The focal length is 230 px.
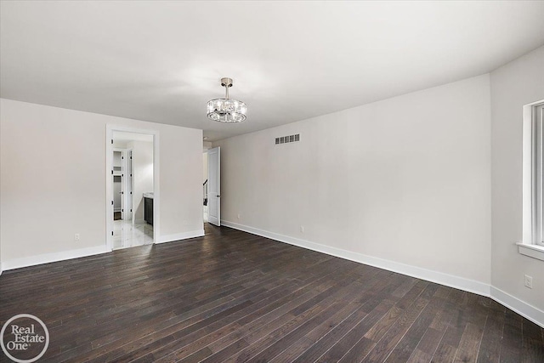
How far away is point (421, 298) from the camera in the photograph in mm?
2711

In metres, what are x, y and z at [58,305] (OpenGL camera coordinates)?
(-2.37, -1.38, -2.54)

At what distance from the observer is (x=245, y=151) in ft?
20.5

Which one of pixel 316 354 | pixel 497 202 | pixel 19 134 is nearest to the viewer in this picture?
pixel 316 354

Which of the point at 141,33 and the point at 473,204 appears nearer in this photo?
the point at 141,33

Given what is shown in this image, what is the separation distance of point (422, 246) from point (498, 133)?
5.46 feet

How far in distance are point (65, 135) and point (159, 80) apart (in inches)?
103

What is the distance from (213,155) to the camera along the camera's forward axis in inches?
270

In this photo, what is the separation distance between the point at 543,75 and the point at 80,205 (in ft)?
21.7

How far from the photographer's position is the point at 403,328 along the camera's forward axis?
2174 millimetres

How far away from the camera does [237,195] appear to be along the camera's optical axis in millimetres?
6559

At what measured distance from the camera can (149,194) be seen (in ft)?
24.1

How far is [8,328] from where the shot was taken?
2.15m

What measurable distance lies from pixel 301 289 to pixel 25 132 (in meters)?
5.00

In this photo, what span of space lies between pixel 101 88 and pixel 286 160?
3457mm

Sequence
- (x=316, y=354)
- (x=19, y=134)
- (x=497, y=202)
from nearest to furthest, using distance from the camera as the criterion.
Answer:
(x=316, y=354)
(x=497, y=202)
(x=19, y=134)

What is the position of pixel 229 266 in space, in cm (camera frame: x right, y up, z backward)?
(-70, -138, -372)

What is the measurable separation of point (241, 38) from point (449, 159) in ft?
9.59

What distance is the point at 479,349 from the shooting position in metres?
1.90

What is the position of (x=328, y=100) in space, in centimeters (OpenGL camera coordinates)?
(91, 130, -368)

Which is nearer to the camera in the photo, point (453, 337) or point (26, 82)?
point (453, 337)

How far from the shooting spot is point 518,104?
7.88 ft
